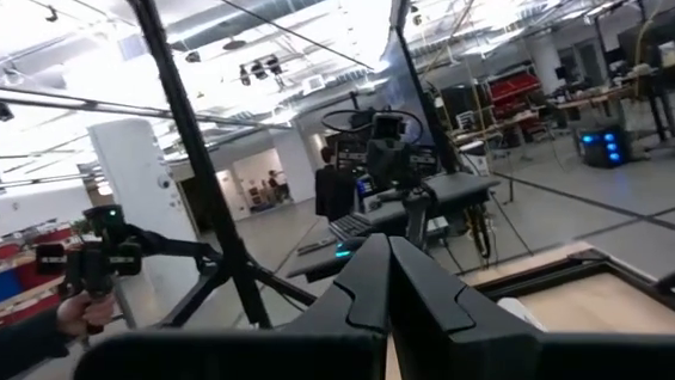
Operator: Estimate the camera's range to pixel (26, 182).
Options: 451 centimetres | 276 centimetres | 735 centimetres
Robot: 451 centimetres
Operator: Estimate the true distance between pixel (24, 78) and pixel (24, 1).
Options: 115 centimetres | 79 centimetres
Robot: 115 centimetres
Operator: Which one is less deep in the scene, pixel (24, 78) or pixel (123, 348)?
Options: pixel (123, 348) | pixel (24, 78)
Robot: pixel (123, 348)
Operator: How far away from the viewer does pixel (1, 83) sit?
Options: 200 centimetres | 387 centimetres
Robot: 387 centimetres
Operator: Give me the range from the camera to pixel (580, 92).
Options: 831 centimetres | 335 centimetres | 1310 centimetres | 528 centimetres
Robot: 528 centimetres
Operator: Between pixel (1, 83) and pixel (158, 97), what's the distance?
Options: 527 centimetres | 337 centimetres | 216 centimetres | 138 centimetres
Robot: 138 centimetres
